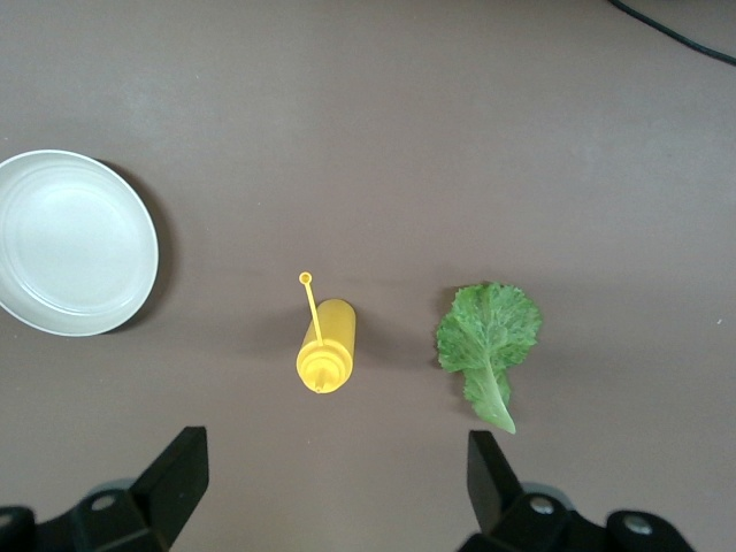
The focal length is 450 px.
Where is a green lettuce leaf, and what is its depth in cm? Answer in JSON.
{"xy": [487, 334], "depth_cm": 50.0}
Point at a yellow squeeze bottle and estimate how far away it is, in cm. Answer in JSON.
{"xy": [328, 347], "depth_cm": 37.3}
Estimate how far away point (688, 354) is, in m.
0.527
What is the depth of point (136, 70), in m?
0.454
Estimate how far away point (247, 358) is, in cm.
52.2
